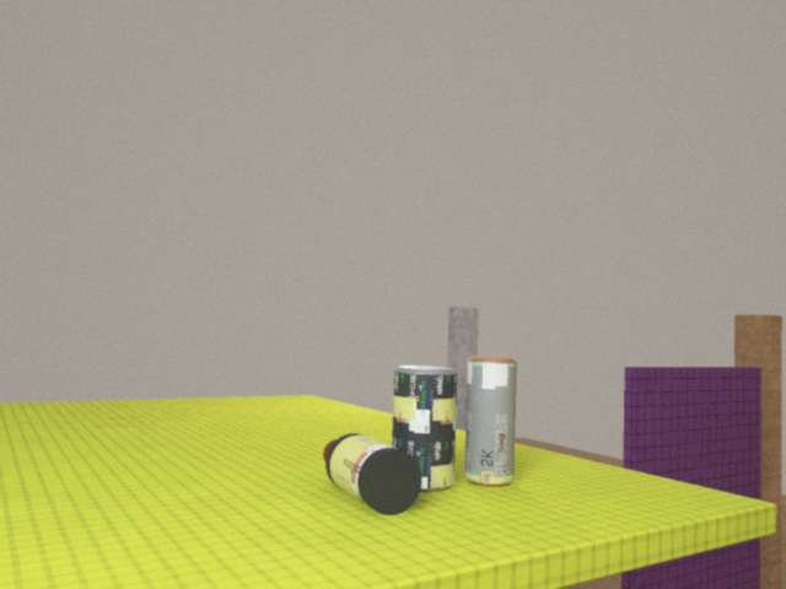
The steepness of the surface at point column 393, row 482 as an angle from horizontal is 90 deg.
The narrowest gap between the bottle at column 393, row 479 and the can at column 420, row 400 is 1.7cm.
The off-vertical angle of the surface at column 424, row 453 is 0 deg.
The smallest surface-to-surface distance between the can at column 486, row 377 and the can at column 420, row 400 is 1.8cm.
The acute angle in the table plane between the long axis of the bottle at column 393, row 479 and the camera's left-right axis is 64 deg.
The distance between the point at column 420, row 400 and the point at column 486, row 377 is 8.1cm.
